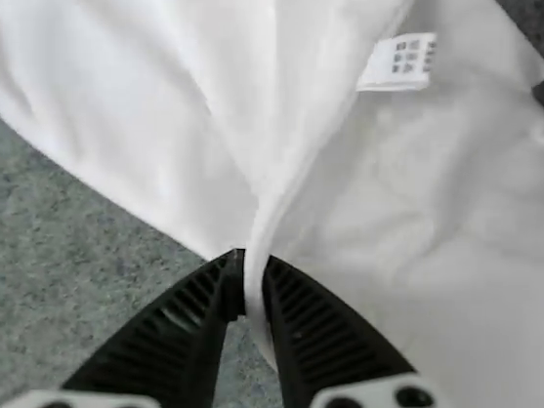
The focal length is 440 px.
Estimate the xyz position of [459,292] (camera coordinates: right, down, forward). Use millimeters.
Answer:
(62, 29, 150)

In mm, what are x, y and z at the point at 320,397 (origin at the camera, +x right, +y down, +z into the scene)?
(8, 32, 76)

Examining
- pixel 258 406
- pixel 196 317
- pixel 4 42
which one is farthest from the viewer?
pixel 258 406

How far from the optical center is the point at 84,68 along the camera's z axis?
145 millimetres

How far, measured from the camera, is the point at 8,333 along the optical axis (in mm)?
153

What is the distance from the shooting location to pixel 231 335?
0.159m

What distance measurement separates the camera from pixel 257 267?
0.128 meters

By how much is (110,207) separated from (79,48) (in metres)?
0.053

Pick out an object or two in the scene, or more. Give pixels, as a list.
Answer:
- small sewn label (399, 61)

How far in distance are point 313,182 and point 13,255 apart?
103 millimetres

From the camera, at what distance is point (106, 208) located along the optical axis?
0.493 ft

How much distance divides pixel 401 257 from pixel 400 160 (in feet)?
0.105

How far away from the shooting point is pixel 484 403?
153 millimetres

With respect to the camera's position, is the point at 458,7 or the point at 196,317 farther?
the point at 458,7

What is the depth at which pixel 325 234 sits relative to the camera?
148mm

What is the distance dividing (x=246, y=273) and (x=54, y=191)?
0.241ft

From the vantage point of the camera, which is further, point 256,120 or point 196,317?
point 256,120

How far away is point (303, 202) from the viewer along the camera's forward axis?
146mm
